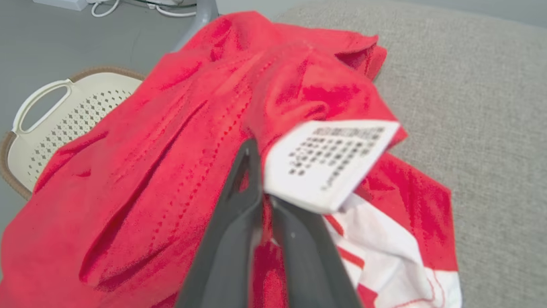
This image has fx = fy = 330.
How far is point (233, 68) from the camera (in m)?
0.16
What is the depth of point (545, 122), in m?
0.19
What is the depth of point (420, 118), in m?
0.19
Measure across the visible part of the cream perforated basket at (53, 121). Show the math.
Actual size: about 23.0 cm
Edges: (1, 175), (108, 66)
Size in pixels = sqrt((108 - 1)^2 + (175 - 66)^2) = 153 px
